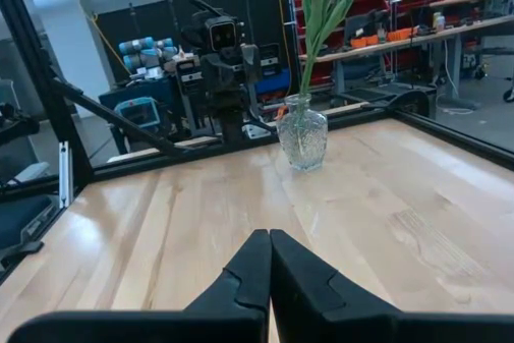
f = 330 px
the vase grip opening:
8.4cm
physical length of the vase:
13.0cm
